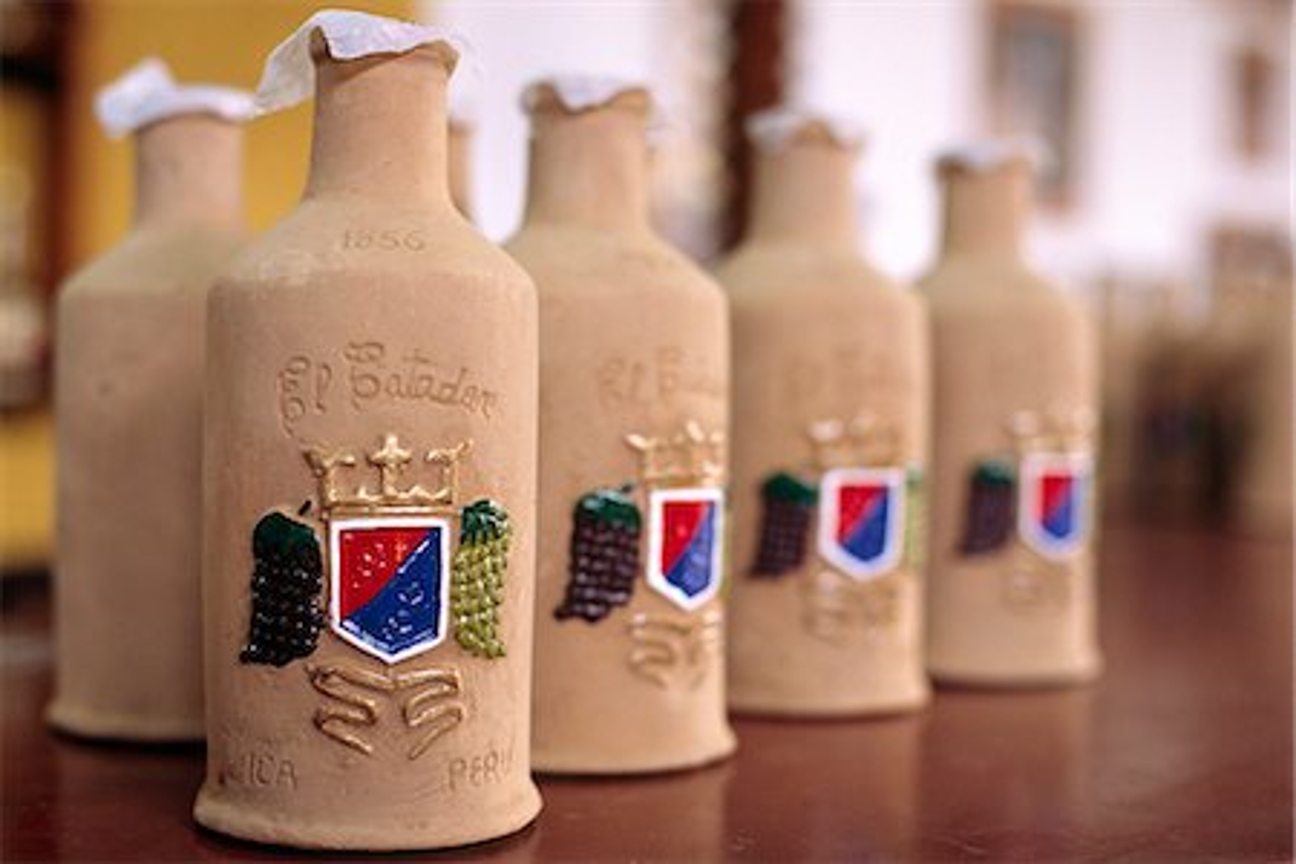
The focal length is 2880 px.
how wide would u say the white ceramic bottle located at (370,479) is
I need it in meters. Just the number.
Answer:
0.095
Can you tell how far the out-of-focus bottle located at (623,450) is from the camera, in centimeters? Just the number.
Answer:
94.1
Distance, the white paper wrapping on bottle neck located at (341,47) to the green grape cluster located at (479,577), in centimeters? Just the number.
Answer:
16.4
